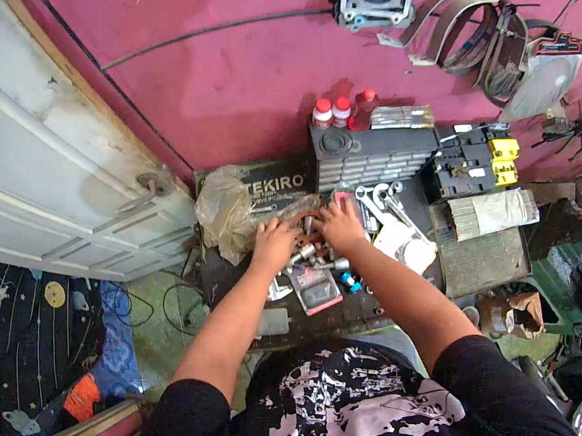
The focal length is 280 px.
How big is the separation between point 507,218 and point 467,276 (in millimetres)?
217

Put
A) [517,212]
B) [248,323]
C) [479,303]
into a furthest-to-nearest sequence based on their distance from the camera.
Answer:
[479,303] > [517,212] > [248,323]

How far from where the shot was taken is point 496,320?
42.08 inches

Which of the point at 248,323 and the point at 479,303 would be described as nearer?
the point at 248,323

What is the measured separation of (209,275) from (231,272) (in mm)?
61

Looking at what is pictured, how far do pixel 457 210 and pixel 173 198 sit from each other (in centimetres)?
81.0

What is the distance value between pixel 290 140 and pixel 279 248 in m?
0.320

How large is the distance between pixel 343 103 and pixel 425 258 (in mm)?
451

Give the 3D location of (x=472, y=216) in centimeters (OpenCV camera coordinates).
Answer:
(50.3, -0.7, 67.0)

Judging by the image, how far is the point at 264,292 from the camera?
1.745 ft

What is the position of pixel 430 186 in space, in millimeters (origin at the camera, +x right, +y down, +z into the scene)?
(406, -96, 754)

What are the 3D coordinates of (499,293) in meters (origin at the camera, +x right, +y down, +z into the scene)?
(1.222, 0.437, 1.282)

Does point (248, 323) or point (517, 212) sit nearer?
point (248, 323)

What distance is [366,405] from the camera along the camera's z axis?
0.853 ft

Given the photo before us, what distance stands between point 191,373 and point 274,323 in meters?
0.367

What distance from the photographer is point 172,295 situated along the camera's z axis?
1.460 m

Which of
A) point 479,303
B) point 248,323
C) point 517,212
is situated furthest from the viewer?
point 479,303

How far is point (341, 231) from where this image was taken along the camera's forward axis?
22.93 inches

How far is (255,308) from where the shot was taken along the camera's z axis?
19.50 inches

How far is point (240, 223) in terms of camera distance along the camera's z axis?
713 millimetres

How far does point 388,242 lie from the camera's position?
0.705 metres

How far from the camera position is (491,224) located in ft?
2.163
